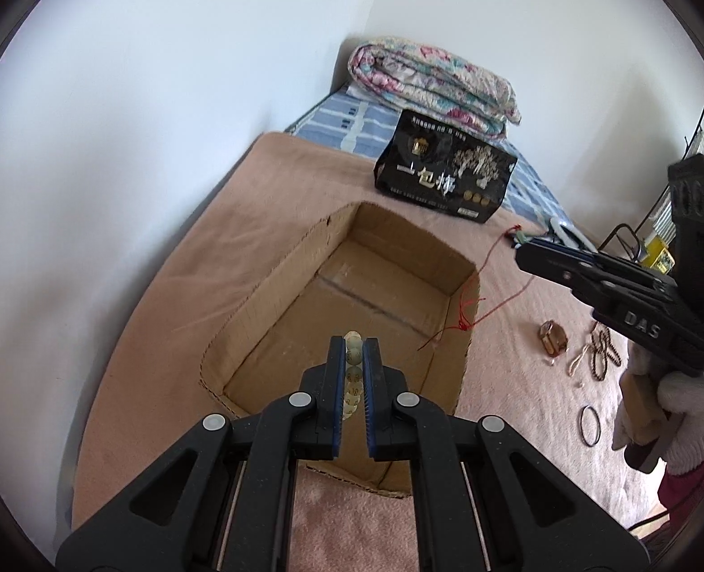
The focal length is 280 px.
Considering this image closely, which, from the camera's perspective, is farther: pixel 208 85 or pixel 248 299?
pixel 208 85

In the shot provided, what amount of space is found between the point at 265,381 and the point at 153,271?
0.19 m

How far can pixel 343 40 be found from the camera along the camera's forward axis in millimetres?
724

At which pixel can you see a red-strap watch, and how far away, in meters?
[552, 342], 0.322 meters

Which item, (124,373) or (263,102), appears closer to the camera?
(124,373)

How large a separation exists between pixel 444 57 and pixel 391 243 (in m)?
0.93

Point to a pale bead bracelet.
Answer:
(352, 346)

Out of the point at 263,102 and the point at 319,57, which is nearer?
the point at 263,102

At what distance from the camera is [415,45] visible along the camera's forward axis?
0.71 m

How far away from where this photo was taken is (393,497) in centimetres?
13.5

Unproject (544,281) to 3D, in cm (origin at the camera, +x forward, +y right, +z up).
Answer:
(43.4, 36.3, 0.4)

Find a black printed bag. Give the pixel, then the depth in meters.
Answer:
(443,178), 0.417 meters

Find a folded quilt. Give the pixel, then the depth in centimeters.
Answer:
[432,88], 83.0 centimeters

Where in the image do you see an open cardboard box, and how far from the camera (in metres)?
[279, 279], 0.227 metres

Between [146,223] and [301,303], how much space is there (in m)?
0.19

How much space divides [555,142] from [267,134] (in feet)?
5.74

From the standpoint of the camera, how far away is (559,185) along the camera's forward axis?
4.685 ft

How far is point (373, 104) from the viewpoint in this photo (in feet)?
2.91

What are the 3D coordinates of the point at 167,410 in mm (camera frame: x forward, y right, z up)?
(177, -153, -106)

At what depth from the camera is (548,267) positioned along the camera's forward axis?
13.3cm

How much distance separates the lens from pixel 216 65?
0.23 metres

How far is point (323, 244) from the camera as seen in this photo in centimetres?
28.9
